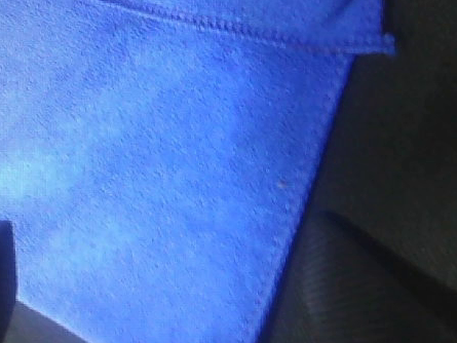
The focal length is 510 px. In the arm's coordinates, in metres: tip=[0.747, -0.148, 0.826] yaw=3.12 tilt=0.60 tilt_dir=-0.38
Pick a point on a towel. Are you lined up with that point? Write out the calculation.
Towel: at (114, 129)
Spot straight below the gripper: (266, 180)
Error right in the image ≈ -0.065 m
Error up in the image ≈ 0.012 m
Image right, in the arm's axes = (cos(yaw), sin(yaw)) = (cos(3.12), sin(3.12)) = (-1.000, 0.022)
Image up, in the arm's axes = (-sin(yaw), cos(yaw)) = (-0.022, -1.000)
Move = error right · image right + error up · image up = -0.065 · (-1.000, 0.022) + 0.012 · (-0.022, -1.000) = (0.065, -0.013) m
Goal = tip + move = (0.747, -0.148) + (0.065, -0.013) = (0.812, -0.161) m
Distance to move = √(0.065² + (-0.013)²) = 0.066 m
Lined up (within 0.02 m)? 0.066 ≥ 0.02, so no
